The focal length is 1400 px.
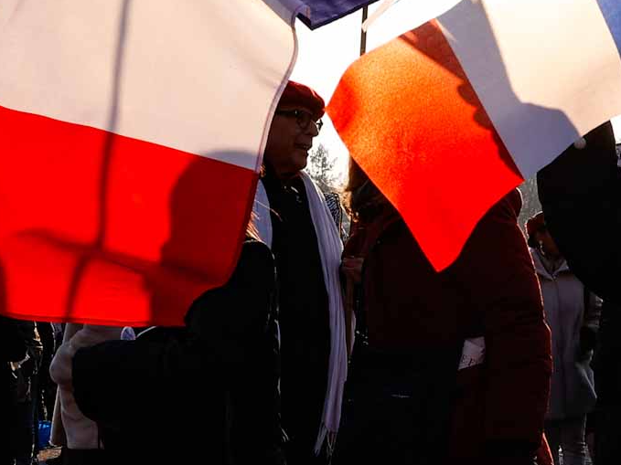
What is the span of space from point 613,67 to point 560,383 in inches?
241

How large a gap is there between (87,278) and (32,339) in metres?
6.56

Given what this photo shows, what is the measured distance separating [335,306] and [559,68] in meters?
2.02

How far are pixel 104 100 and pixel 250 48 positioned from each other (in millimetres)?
318

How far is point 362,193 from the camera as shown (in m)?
4.04

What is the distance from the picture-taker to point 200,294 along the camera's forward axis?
112 inches

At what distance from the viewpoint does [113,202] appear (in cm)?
285

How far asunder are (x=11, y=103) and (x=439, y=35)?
0.94m

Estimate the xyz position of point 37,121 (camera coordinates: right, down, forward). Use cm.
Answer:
(-54, -22, 290)

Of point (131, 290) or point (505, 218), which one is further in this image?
point (505, 218)

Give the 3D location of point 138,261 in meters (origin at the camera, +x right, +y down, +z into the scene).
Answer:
(-0.34, 0.06, 2.82)

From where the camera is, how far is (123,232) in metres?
2.85

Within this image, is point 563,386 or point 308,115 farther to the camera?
point 563,386

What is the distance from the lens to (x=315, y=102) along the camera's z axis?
4.19m

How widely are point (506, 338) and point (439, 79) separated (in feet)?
3.47

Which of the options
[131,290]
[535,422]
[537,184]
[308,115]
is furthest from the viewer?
[308,115]

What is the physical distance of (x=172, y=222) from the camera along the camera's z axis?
280 cm

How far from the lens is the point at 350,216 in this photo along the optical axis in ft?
14.8

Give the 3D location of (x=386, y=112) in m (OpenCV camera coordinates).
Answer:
(0.14, -0.22, 2.56)

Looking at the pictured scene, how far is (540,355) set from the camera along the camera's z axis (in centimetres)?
340

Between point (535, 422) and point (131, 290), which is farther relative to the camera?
point (535, 422)

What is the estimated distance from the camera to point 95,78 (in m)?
2.86

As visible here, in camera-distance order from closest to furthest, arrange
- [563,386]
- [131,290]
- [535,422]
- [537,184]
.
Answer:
[537,184] → [131,290] → [535,422] → [563,386]
